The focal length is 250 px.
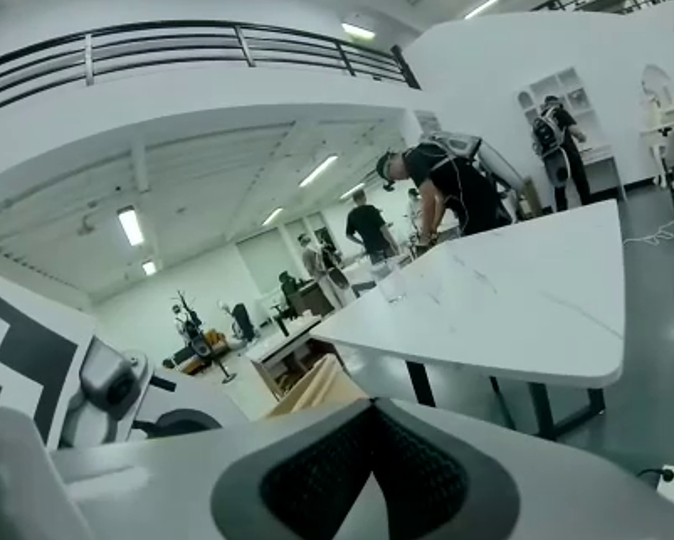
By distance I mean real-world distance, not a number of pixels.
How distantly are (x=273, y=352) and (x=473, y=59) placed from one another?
5.39 meters

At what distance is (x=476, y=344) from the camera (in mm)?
321

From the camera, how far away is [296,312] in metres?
5.16

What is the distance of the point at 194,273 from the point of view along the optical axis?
223.51 inches

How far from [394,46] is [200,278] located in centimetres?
660.0

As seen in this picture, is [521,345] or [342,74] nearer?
[521,345]

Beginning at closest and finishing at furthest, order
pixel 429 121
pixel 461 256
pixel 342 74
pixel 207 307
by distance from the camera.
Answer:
1. pixel 461 256
2. pixel 342 74
3. pixel 429 121
4. pixel 207 307

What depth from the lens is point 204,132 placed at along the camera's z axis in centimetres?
238.3

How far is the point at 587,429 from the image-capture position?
1.921ft

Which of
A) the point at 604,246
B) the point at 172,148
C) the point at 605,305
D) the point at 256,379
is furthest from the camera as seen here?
the point at 256,379

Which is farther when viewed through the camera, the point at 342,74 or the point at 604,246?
the point at 342,74

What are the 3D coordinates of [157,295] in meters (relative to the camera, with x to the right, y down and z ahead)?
(-4.065, 0.525, 5.253)

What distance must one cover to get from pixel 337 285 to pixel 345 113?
9.515 ft

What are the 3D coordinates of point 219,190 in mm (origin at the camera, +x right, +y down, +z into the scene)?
(-2081, -1380, 4293)

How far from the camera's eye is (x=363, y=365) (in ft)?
7.37

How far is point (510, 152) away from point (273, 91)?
3.93 meters

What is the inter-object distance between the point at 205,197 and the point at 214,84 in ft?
8.14

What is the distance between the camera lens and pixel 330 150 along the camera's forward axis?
4849 mm

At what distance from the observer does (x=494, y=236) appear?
2.647ft

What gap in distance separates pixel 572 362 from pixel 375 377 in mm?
1937

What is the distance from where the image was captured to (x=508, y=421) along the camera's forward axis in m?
0.86

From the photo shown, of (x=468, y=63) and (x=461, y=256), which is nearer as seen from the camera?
(x=461, y=256)

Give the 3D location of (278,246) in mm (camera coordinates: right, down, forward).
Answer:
(-1453, -580, 6283)
